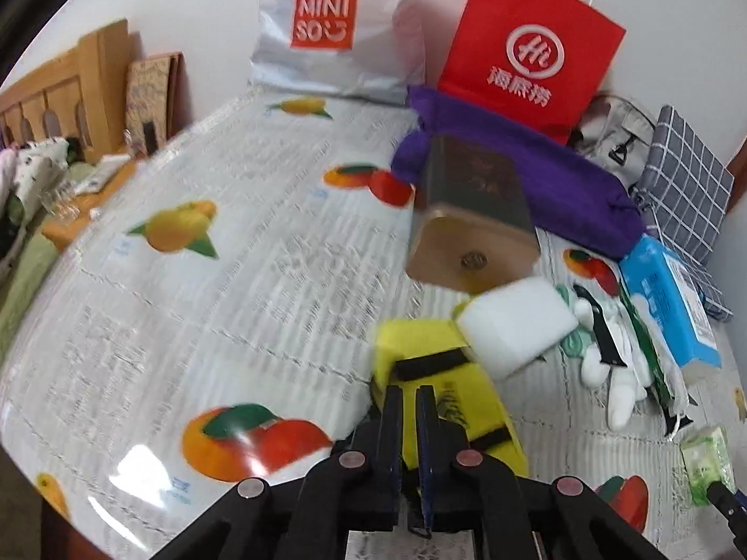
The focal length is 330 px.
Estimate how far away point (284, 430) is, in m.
0.151
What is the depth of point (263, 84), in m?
0.351
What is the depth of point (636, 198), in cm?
39.5
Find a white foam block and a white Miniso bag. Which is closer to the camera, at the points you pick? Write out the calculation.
White foam block: at (516, 321), depth ~ 19.2 cm
White Miniso bag: at (331, 45), depth ~ 28.7 cm
Comparison: 19.2 < 28.7
Closer to the camera: white foam block
